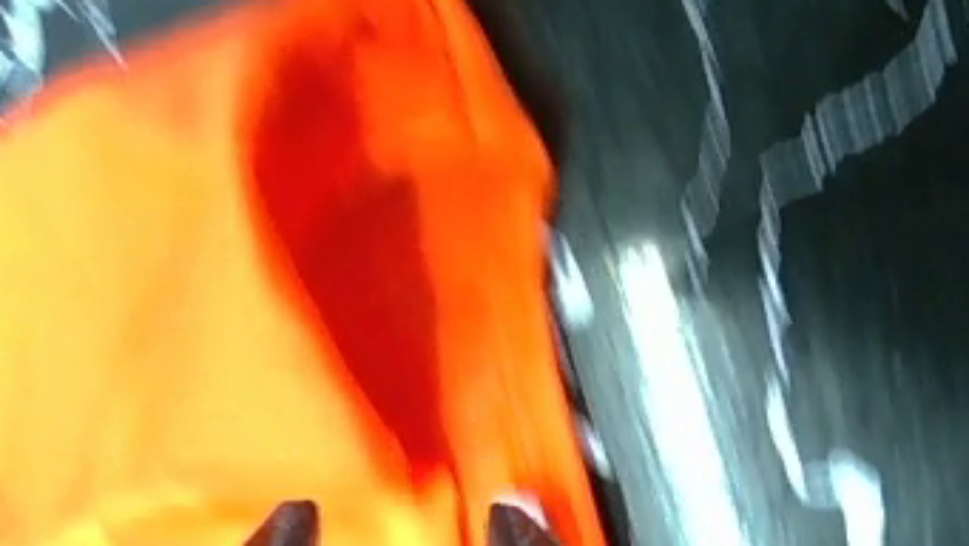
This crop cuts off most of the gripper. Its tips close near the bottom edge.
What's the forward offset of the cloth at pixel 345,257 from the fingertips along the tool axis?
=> Roughly 2.5 in ahead of the tips.
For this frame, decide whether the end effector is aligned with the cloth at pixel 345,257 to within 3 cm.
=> yes
